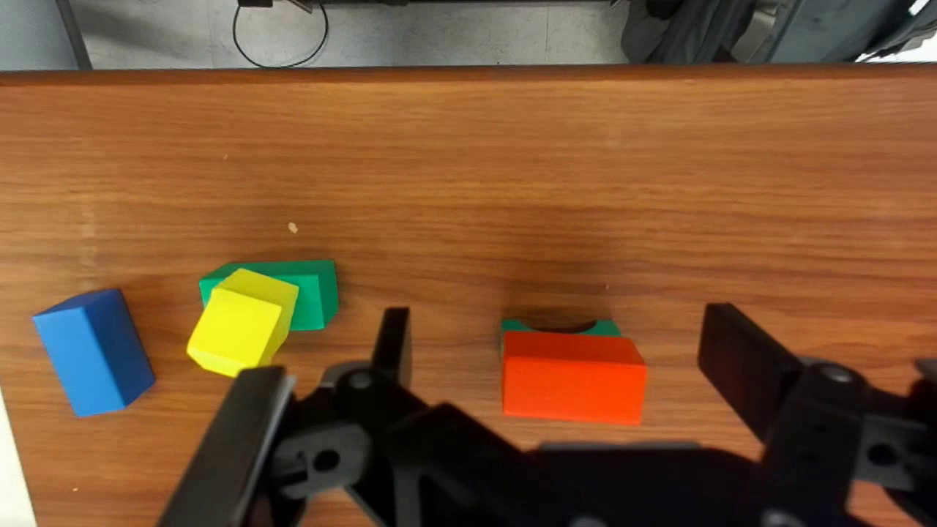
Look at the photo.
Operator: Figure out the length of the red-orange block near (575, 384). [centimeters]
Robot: 6.4
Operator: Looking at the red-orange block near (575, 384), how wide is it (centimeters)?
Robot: 3.9
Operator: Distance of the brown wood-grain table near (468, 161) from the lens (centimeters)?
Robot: 27.3
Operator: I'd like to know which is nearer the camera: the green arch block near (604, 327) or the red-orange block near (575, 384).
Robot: red-orange block
